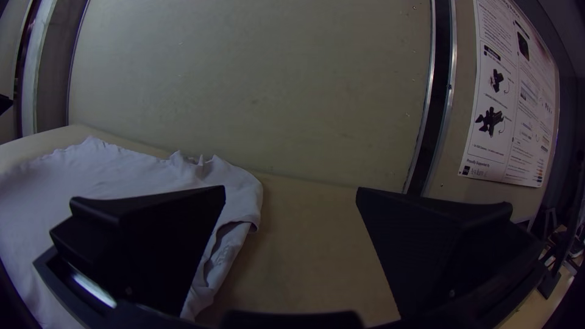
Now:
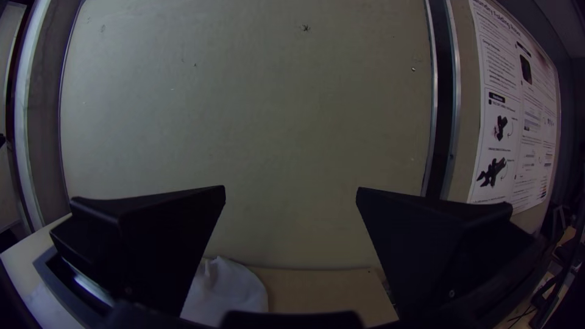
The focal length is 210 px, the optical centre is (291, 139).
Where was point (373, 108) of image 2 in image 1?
[378, 27]
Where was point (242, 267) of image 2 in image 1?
[239, 168]
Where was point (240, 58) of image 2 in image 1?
out of view
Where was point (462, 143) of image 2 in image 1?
[459, 78]
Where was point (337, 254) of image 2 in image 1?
[339, 167]
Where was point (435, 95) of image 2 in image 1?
[433, 31]
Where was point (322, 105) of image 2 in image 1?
[335, 17]
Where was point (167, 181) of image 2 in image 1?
[179, 76]
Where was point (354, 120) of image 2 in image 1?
[362, 33]
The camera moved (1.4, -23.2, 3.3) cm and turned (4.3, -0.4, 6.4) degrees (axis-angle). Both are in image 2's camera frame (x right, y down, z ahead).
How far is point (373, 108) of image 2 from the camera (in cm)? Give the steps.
Same point in image 1: (378, 27)
Lens distortion: too large to triangulate
Depth by eye ≈ 49.5 cm
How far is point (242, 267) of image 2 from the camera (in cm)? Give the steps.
Same point in image 1: (239, 168)
Lens distortion: too large to triangulate
Depth by eye ≈ 50.2 cm
